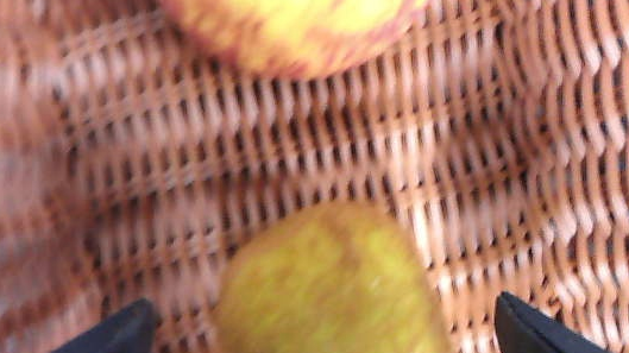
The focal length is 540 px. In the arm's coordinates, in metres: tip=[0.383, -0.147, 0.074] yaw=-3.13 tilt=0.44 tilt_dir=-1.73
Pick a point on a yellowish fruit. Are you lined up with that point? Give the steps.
Yellowish fruit: pixel (341, 341)
Where the gripper would land: (330, 311)
Gap right in the picture ≈ 0.002 m
Gap up in the picture ≈ -0.004 m
Picture right, in the arm's axes = (cos(yaw), sin(yaw)) = (cos(-3.13), sin(-3.13)) = (-1.000, -0.012)
Picture up, in the arm's axes = (-sin(yaw), cos(yaw)) = (0.012, -1.000)
Move = gap right × picture right + gap up × picture up = 0.002 × (-1.000, -0.012) + (-0.004) × (0.012, -1.000) = (-0.002, 0.004) m
Target = tip + move = (0.383, -0.147) + (-0.002, 0.004) = (0.381, -0.143) m
Distance to move = √((-0.002)² + 0.004²) = 0.004 m
Lined up (within 0.02 m)? 0.004 < 0.02, so yes
